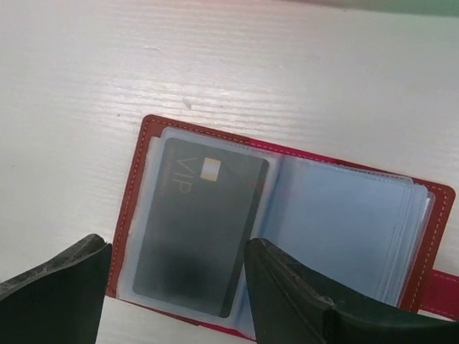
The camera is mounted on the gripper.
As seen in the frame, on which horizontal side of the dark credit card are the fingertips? left
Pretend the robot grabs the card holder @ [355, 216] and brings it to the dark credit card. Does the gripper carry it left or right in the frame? left
